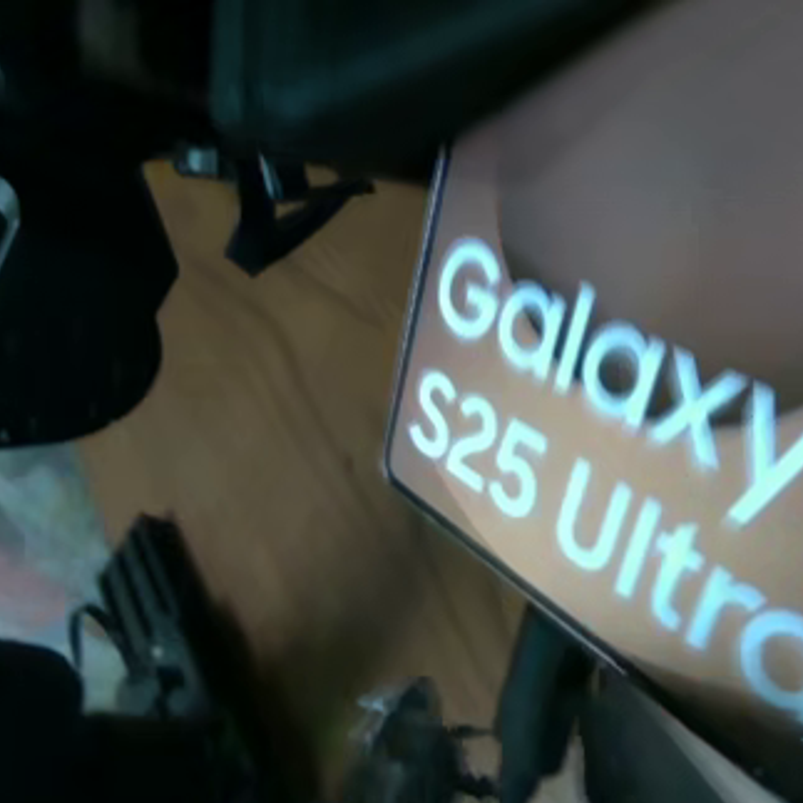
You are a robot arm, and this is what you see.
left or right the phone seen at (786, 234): right
